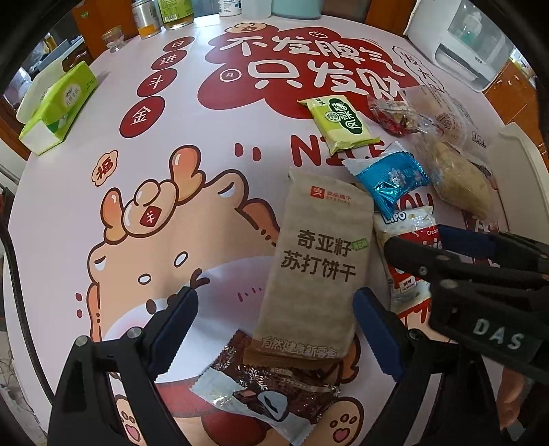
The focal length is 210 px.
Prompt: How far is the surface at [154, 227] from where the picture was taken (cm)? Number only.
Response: 13.3

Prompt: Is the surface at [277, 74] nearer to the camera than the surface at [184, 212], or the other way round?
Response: surface at [184, 212]

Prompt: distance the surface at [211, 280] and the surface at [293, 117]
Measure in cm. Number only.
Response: 14.8

